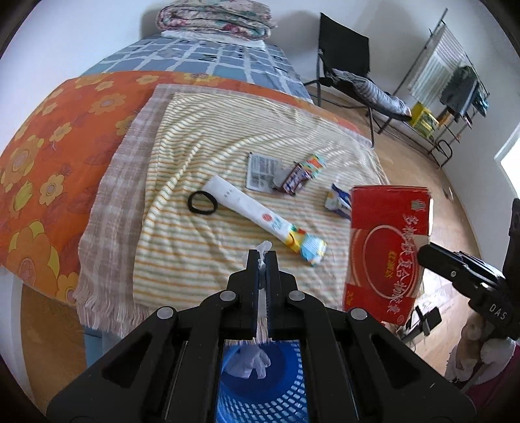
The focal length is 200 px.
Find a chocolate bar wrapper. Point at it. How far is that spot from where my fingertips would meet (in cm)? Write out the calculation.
Where the fingertips would meet: at (260, 257), depth ~ 13.1 cm
Chocolate bar wrapper: at (296, 177), depth ~ 32.6 cm
Forward = object depth - fingertip depth = 32.6 - 13.1 = 19.5 cm
Right of the fingertips ~ 5.9 cm
Down from the fingertips ~ -8.0 cm
Distance = sqrt(forward**2 + right**2 + down**2) = sqrt(19.5**2 + 5.9**2 + (-8.0)**2) = 21.9 cm
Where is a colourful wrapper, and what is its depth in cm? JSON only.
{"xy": [314, 162], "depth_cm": 39.0}
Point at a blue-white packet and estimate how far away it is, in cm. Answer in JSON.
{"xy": [338, 201], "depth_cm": 33.2}
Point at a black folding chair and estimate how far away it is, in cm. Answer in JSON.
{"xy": [344, 55], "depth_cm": 116.0}
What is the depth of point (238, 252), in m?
0.250
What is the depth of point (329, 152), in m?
0.446
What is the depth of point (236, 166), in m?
0.323
